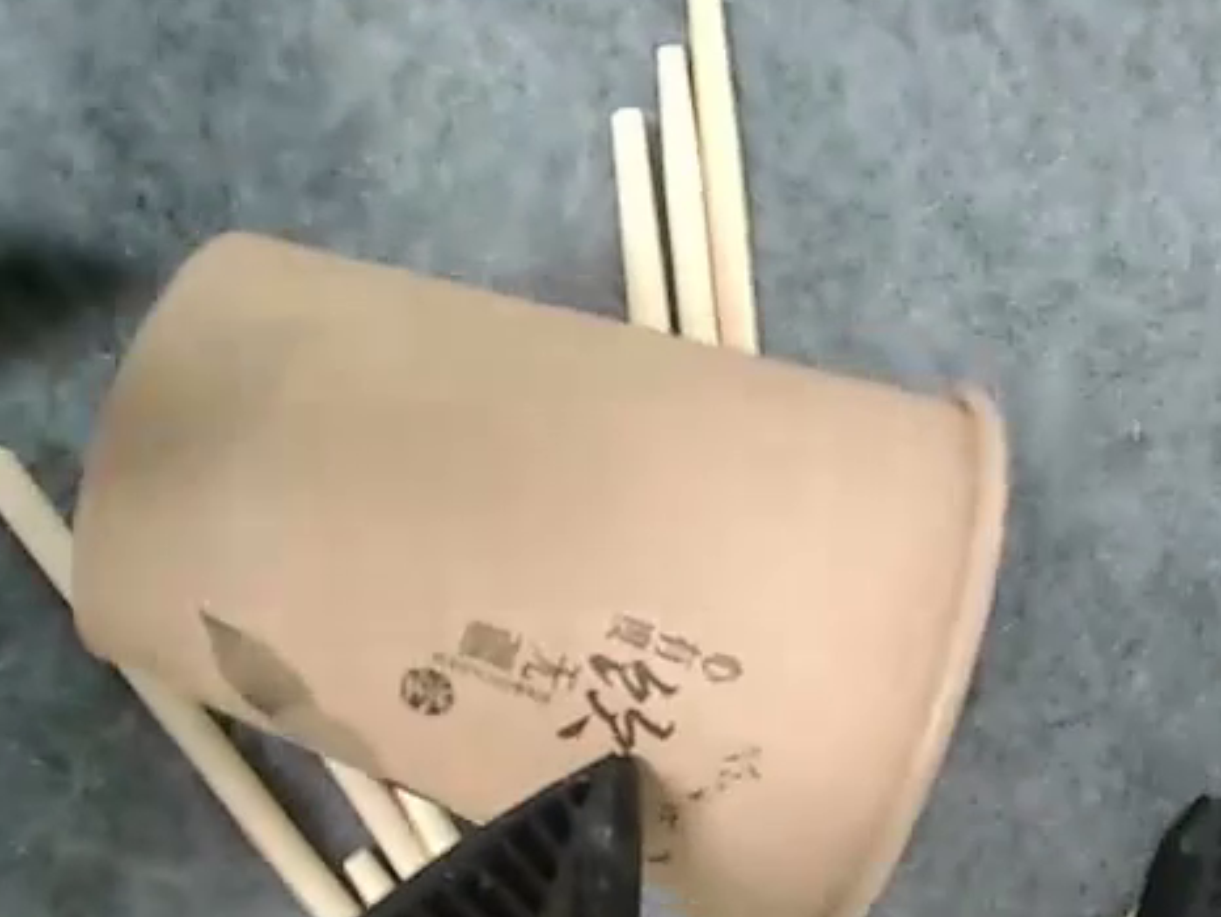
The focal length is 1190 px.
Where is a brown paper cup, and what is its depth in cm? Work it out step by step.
Pixel: (522, 614)
Edges: (134, 341), (955, 713)
Apparent size = sqrt((955 - 134)^2 + (713 - 341)^2) = 901 px
True size ≈ 11.1 cm
Distance from the camera = focal length * true size / apparent size = 1190 * 11.1 / 901 = 14.7 cm
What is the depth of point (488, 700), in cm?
14.2
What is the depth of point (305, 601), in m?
0.145
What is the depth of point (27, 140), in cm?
17.2
